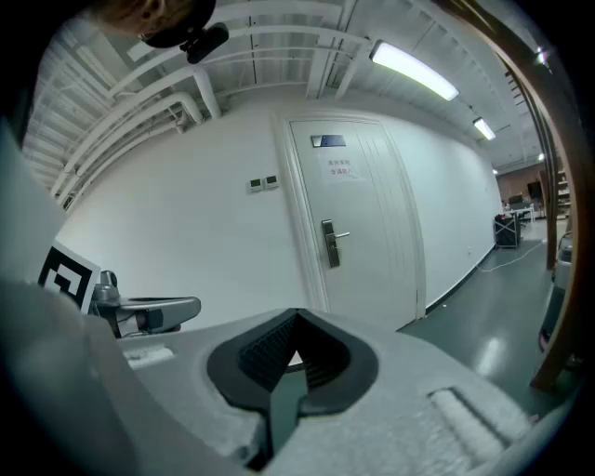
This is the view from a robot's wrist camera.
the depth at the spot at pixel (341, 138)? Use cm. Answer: From the lens, the spot at pixel (341, 138) is about 99.6 centimeters away.
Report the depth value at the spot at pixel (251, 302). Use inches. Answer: The spot at pixel (251, 302) sits 34.2 inches from the camera.
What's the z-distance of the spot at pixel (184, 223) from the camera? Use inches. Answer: The distance between the lens and the spot at pixel (184, 223) is 32.5 inches.
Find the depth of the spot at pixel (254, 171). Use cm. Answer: The camera is separated from the spot at pixel (254, 171) by 90.0 centimeters.
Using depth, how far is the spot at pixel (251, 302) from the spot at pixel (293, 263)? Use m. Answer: As the crow flies, the spot at pixel (251, 302) to the spot at pixel (293, 263) is 0.389 meters.
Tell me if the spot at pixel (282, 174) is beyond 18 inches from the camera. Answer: yes
